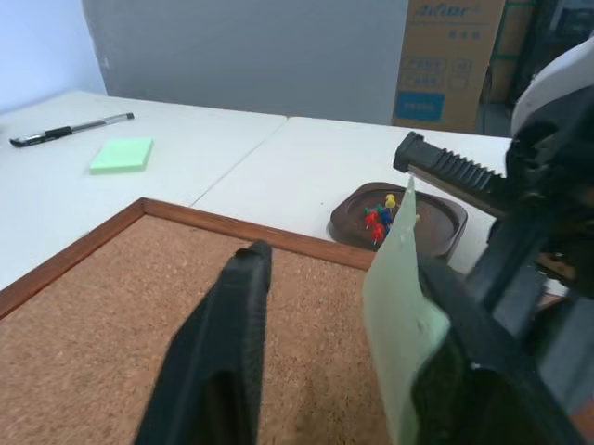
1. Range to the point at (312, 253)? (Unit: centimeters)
Its depth is about 23.7 centimeters.
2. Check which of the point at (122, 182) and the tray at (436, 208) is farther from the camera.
Farther: the point at (122, 182)
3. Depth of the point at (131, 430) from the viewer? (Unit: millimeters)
Somewhere near 144 millimeters.
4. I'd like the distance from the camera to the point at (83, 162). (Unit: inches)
I'd say 15.3 inches.
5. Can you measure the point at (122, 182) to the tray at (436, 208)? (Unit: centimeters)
roughly 28.7 centimeters
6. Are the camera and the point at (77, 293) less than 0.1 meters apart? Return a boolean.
False
